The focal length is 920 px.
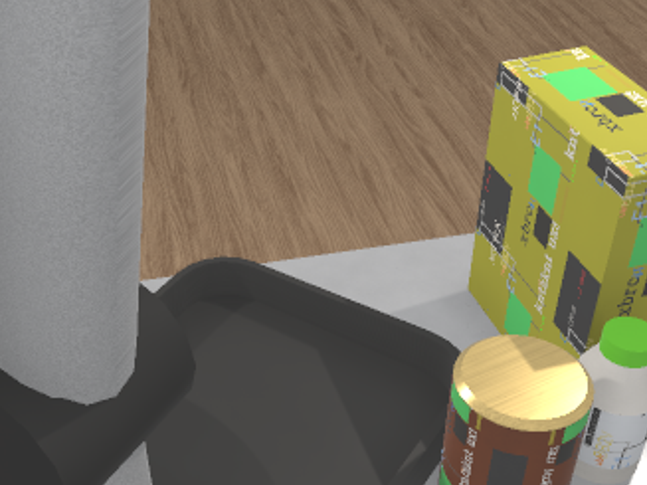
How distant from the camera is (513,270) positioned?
69.4 cm

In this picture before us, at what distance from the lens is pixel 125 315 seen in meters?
0.361

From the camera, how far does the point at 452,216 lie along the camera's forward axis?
2278 mm

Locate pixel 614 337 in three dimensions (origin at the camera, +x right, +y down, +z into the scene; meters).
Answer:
(0.164, 0.055, 0.579)

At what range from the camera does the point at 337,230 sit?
2233mm

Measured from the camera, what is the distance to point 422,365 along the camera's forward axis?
2.279 feet

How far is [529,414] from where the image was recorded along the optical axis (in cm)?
52.5

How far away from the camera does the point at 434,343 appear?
2.215ft

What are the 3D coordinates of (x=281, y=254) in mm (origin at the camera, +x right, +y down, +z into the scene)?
(-99, 27, 2159)

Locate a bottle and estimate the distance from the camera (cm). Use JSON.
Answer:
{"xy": [620, 398], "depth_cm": 58.3}

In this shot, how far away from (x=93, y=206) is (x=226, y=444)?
1.196ft

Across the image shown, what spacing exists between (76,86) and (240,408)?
42.8cm

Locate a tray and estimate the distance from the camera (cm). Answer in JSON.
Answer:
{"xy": [295, 428], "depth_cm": 65.1}

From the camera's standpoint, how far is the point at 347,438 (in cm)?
64.5
